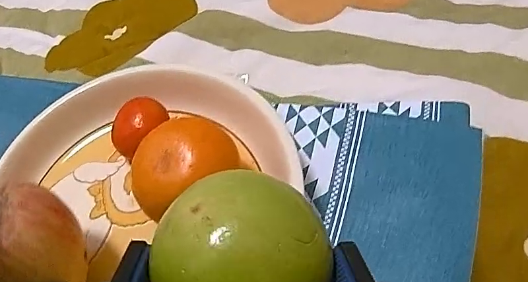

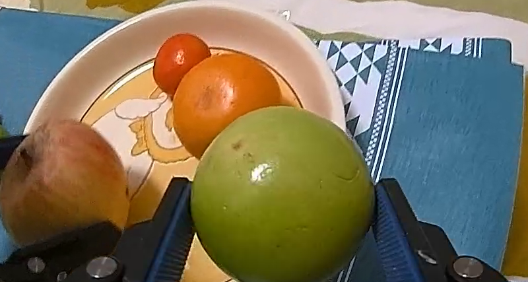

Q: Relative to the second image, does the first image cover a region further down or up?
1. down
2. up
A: 2
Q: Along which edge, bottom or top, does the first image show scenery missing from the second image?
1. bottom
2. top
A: 2
